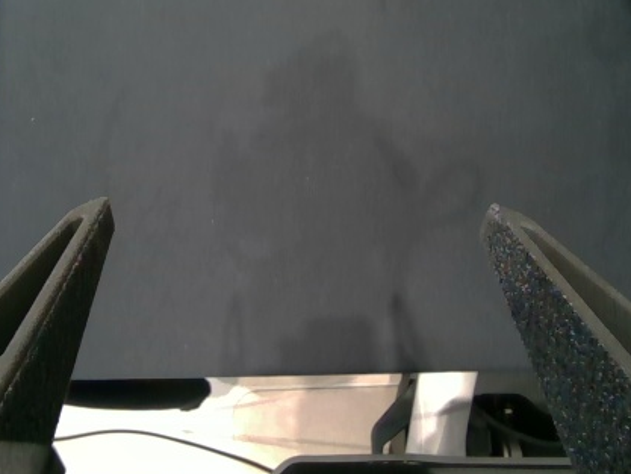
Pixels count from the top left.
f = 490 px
Prompt: Is point (285, 297) nearer to the camera than point (11, 299), or the other way round?
Response: point (11, 299)

Prompt: What distance separates point (509, 73) from the camera?
Response: 13.2 inches

Prompt: Find the depth of point (158, 17).
Response: 13.7 inches

Prompt: How far away does point (492, 156) sit from the point where this was shot?
Response: 12.9 inches

Prompt: How far away does point (568, 84) sit from the point where this was shot?
Response: 13.1 inches

Prompt: What is the distance between the camera and point (545, 56)?
Response: 13.2 inches

